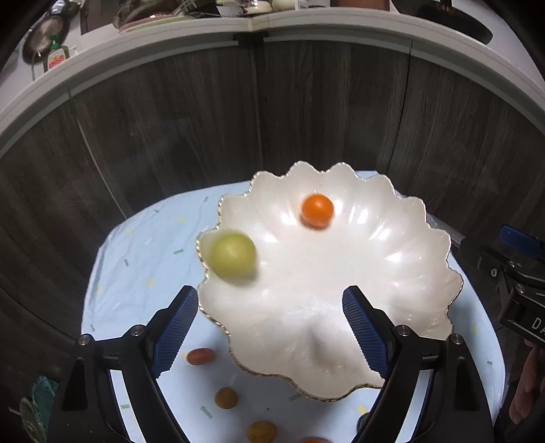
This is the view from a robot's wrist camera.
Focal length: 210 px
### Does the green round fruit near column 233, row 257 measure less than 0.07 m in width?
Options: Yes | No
Yes

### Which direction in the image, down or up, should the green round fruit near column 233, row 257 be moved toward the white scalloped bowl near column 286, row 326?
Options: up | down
down

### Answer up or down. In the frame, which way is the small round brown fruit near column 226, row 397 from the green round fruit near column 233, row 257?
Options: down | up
down

